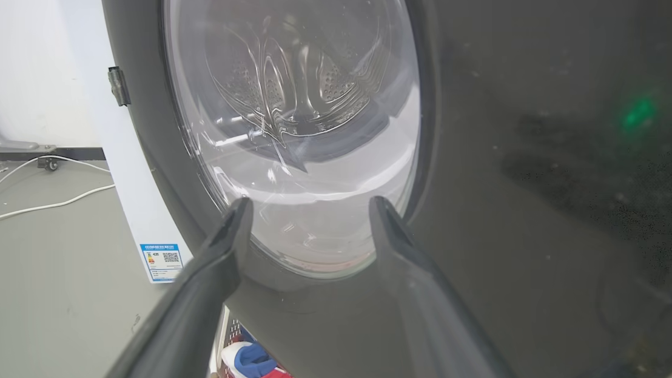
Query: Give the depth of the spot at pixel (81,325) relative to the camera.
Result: 53 centimeters
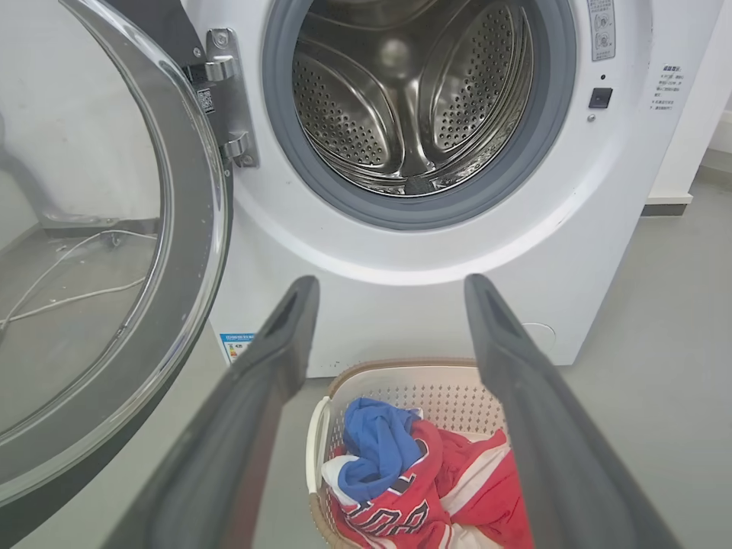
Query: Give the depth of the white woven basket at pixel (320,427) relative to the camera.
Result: 47 centimeters
